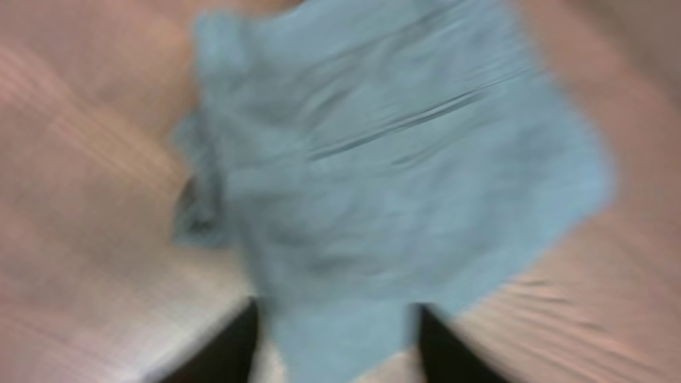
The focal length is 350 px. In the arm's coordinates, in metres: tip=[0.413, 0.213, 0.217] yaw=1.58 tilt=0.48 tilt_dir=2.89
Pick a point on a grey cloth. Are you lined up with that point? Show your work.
Grey cloth: pixel (386, 139)
Going straight down, the gripper lands at: (309, 231)
Offset right in the picture ≈ 0.067 m
Offset up in the picture ≈ 0.082 m
Picture right, in the arm's axes = (cos(yaw), sin(yaw)) = (cos(1.58), sin(1.58)) = (-0.009, 1.000)
Picture up, in the arm's axes = (-sin(yaw), cos(yaw)) = (-1.000, -0.009)
Move = offset right * picture right + offset up * picture up = 0.067 * (-0.009, 1.000) + 0.082 * (-1.000, -0.009) = (-0.083, 0.066) m
Goal = tip + move = (0.413, 0.213) + (-0.083, 0.066) = (0.330, 0.279) m
Distance to move = sqrt((-0.083)^2 + 0.066^2) = 0.106 m
Lined up (within 0.02 m)? 0.106 >= 0.02, so no
